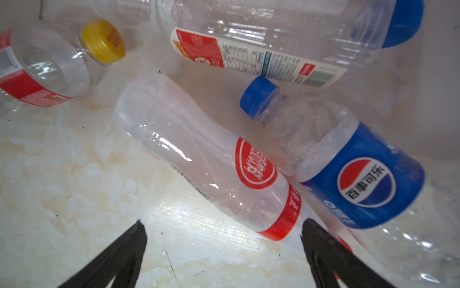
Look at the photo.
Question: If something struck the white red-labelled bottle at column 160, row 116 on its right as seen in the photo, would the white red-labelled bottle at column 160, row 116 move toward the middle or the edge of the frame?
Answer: the edge

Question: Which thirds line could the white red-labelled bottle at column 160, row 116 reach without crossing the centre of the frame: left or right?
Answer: left

